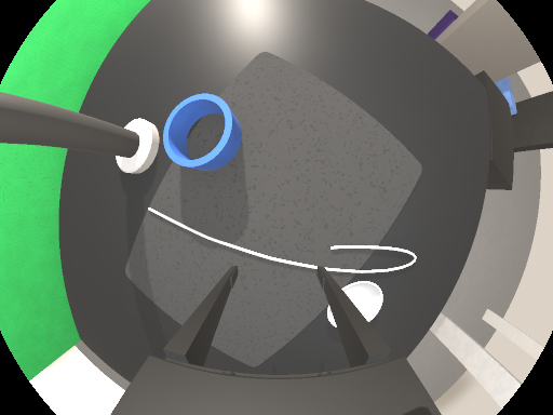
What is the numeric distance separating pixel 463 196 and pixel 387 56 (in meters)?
0.29

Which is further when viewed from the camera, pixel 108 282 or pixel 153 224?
pixel 108 282

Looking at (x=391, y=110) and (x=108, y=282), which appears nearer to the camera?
(x=391, y=110)

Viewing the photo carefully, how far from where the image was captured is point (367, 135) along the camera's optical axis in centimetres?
22.9

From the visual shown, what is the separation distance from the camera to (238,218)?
246mm

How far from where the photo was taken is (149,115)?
240mm

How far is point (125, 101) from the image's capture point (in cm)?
23.9

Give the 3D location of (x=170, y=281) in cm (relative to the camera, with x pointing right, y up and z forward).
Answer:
(-17.5, -12.2, 26.0)

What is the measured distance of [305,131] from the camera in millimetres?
232

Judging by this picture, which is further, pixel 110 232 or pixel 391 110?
pixel 110 232

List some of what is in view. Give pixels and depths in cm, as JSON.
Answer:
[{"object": "bowl", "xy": [363, 299], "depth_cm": 24.5}]

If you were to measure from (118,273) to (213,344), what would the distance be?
0.23 meters

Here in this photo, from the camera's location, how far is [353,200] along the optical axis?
23.7 centimetres

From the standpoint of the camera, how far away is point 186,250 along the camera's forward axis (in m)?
0.25

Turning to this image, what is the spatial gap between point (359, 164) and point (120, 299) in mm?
523

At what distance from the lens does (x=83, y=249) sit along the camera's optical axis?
27.2 centimetres

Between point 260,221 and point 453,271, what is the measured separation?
1.270 ft

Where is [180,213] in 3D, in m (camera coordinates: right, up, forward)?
(-0.138, -0.009, 0.249)
